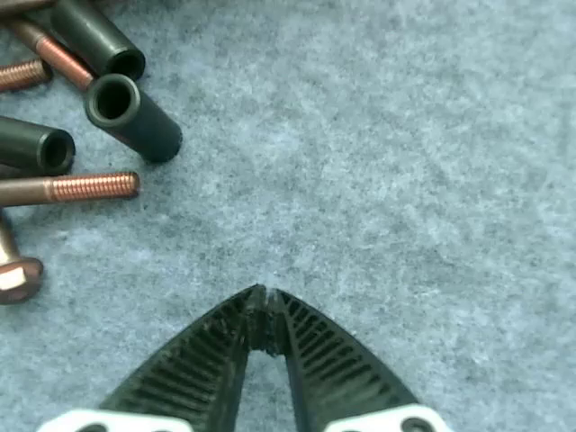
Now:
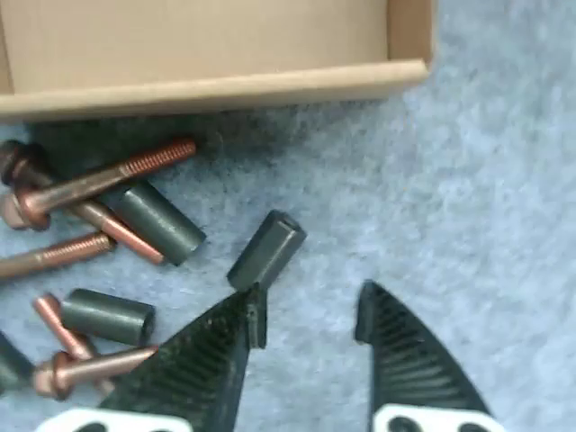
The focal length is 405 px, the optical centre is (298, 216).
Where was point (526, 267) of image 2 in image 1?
[509, 85]
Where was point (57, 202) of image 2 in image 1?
out of view
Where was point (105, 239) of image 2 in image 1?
[39, 65]
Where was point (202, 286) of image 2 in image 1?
hidden
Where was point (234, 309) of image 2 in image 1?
on the gripper
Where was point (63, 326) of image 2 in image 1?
out of view
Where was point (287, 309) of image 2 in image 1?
[228, 146]
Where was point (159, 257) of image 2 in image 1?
[89, 80]
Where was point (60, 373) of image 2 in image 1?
out of view
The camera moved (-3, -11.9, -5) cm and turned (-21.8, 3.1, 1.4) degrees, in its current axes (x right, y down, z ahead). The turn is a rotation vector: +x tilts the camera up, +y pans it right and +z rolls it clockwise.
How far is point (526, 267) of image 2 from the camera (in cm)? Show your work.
Same point in image 1: (509, 85)
Lens distortion: small
Without the rotation = (509, 85) rotated by (21.8, -3.1, -1.4) degrees = (521, -119)
Disparity in y = -119 − 267 = -386 px
Pixels from centre = -119 − 216 = -335 px
Depth = (focal length × move down − pixels from centre × move ahead) / disparity = (405 × (-11.9) − (-335) × (-5)) / (-386) = (-4819.5 − 1675) / (-386) = -6494.5 / (-386) = 16.8 cm
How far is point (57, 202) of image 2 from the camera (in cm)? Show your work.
Same point in image 1: out of view, so can't triangulate
Depth ≈ 15.3 cm
